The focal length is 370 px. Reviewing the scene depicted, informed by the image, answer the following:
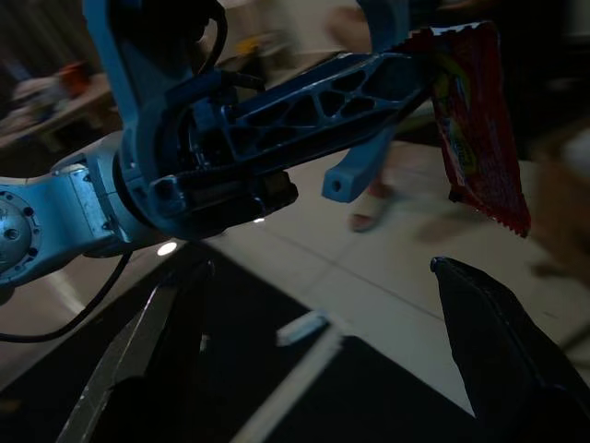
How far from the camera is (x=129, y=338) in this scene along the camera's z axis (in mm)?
71

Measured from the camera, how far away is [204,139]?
0.393 feet

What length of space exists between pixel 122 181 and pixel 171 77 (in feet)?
0.180

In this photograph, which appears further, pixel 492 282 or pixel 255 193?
pixel 255 193

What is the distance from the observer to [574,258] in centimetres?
86.3

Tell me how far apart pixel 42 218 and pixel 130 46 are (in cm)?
10.9

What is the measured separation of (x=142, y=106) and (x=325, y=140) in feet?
0.210

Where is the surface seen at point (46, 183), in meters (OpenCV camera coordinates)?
(-0.124, -0.017, 0.185)

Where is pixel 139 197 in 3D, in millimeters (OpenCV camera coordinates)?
(-59, -8, 142)

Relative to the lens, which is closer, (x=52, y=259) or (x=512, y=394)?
(x=512, y=394)

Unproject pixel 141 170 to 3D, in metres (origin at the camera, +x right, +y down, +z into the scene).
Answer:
(-0.052, -0.016, 0.128)

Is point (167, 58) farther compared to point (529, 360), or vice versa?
point (167, 58)

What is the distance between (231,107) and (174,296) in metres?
0.062

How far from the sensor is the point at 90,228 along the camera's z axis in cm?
18.1

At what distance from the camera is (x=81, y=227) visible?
0.183m

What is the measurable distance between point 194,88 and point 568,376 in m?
0.117

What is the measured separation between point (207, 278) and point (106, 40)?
0.084 m

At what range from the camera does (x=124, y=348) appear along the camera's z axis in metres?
0.069

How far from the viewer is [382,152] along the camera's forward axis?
111 mm

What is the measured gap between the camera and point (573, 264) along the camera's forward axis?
868 millimetres

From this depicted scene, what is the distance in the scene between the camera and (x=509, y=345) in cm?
7.1

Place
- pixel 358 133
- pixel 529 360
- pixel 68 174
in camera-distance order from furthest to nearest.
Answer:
pixel 68 174 > pixel 358 133 > pixel 529 360

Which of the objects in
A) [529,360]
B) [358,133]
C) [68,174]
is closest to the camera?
[529,360]
